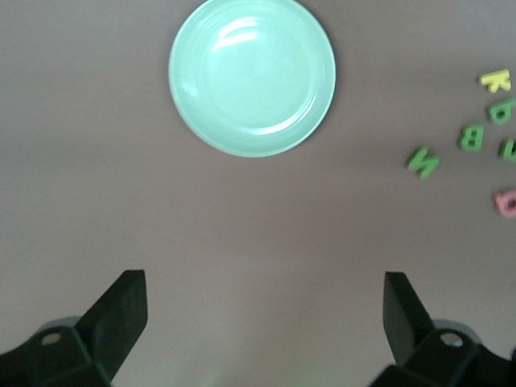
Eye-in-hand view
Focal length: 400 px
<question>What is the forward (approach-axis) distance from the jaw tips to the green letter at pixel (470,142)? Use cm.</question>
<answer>The green letter at pixel (470,142) is 35.5 cm ahead.</answer>
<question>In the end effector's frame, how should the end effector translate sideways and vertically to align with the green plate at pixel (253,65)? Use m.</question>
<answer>To line the gripper up with the green plate at pixel (253,65) in its own frame, it should move 0.036 m to the left and 0.127 m up.</answer>
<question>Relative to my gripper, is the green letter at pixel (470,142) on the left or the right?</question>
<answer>Right, judging by the image.</answer>
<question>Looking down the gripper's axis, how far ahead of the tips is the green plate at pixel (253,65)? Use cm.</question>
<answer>About 34.8 cm.</answer>
